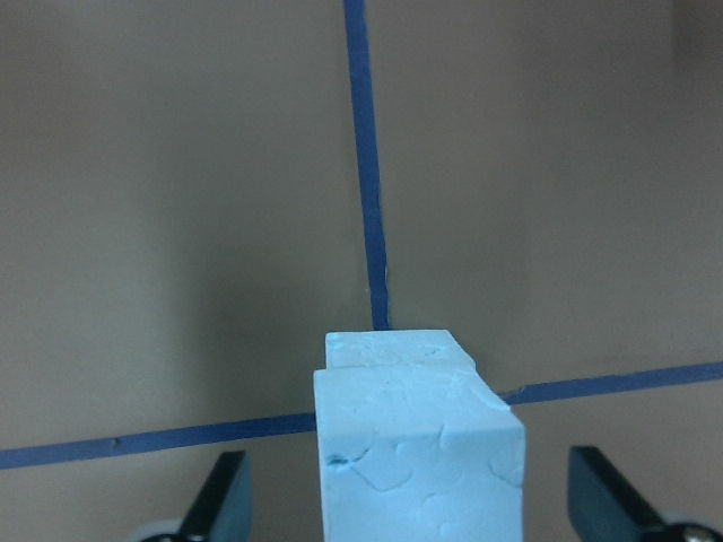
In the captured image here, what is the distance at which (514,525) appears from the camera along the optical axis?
0.15 metres

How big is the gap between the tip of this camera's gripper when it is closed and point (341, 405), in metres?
0.03

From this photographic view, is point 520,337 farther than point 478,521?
Yes

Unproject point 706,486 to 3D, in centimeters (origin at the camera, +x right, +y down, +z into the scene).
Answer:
(18.7, 11.6, 28.5)

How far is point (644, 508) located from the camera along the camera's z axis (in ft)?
0.36

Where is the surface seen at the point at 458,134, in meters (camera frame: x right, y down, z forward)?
(0.045, -0.066, 0.250)

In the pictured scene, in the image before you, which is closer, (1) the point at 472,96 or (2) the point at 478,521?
(2) the point at 478,521

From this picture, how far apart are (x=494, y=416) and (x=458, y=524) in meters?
0.03

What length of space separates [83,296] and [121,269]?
23 mm

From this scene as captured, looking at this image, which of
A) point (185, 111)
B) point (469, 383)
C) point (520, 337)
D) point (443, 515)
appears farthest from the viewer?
point (520, 337)

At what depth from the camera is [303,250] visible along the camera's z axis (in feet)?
0.83

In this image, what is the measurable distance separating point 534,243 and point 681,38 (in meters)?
0.12

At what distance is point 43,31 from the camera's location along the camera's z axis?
0.23m

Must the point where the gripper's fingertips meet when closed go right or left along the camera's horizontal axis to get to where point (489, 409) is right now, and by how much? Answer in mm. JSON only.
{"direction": "right", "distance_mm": 26}

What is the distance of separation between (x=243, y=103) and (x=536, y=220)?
0.494ft

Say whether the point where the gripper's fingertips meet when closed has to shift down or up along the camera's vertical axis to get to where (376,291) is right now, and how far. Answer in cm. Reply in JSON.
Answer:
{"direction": "up", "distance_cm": 4.8}

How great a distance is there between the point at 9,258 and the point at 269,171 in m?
0.13

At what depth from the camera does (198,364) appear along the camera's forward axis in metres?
0.26

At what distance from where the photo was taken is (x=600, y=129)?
254mm

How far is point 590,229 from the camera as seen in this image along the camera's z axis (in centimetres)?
26.0

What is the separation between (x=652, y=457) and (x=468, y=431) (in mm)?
189

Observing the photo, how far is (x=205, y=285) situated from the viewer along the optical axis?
253 mm

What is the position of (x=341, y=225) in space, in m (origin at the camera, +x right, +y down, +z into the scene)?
(-0.011, -0.023, 0.253)

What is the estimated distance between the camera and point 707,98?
0.836 ft

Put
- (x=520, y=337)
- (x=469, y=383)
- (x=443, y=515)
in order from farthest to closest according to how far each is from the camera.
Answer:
(x=520, y=337), (x=469, y=383), (x=443, y=515)

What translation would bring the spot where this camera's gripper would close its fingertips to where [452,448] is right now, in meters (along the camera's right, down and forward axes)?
(0.013, -0.008, -0.011)

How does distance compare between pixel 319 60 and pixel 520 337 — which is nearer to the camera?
pixel 319 60
